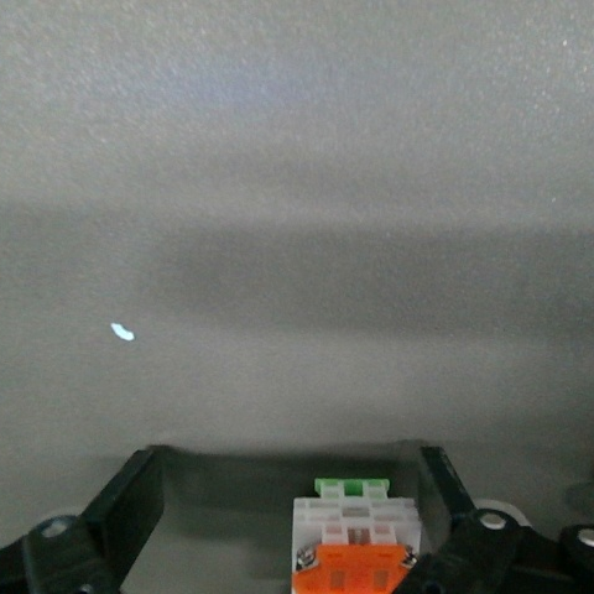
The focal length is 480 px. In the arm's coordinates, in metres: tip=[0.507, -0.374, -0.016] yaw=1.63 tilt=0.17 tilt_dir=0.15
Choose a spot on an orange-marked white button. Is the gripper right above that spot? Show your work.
Orange-marked white button: pixel (352, 559)
Going straight down, the gripper lands at: (291, 483)
Gap right in the picture ≈ 0.018 m
Gap up in the picture ≈ 0.001 m
Picture right, in the arm's axes = (cos(yaw), sin(yaw)) = (cos(1.63), sin(1.63)) = (-0.059, 0.998)
Picture up, in the arm's axes = (-sin(yaw), cos(yaw)) = (-0.998, -0.059)
Move = gap right × picture right + gap up × picture up = 0.018 × (-0.059, 0.998) + 0.001 × (-0.998, -0.059) = (-0.002, 0.018) m
Target = tip + move = (0.507, -0.374) + (-0.002, 0.018) = (0.505, -0.356) m
Distance to move = √((-0.002)² + 0.018²) = 0.018 m
Lined up (within 0.02 m)? 0.018 < 0.02, so yes
